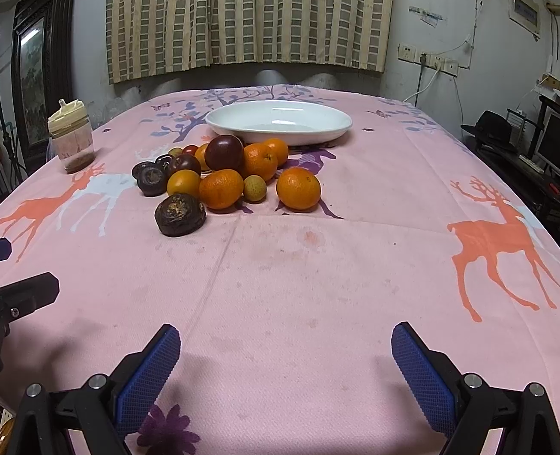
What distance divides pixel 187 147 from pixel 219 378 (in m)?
0.300

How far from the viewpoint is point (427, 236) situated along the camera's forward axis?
217 millimetres

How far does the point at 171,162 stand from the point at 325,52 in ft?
3.646

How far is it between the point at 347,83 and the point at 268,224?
3.931 ft

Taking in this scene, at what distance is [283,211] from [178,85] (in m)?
1.315

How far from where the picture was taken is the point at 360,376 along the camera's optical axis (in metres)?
0.120

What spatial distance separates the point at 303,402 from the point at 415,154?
1.338 feet

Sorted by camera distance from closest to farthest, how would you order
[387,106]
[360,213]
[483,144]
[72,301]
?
[72,301], [360,213], [387,106], [483,144]

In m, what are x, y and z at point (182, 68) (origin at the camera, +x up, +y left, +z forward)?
(0.749, 0.452, 1.009)

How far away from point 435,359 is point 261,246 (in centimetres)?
15.4

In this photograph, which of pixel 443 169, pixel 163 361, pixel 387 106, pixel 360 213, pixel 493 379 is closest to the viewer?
pixel 163 361

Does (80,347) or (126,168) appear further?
(126,168)

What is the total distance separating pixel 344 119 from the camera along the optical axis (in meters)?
0.447

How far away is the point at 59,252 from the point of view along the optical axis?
201 mm

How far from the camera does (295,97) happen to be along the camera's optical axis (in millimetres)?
684

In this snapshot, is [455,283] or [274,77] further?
[274,77]

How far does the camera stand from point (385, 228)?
0.226 metres

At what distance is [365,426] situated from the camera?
96 millimetres

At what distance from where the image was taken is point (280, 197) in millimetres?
249

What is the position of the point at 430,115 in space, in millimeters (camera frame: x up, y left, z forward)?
(611, -778, 1134)

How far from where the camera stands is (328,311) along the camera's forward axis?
15.7 centimetres

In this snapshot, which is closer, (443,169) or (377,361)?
(377,361)

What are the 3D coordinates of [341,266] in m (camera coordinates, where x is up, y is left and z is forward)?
(-0.028, -0.045, 0.189)
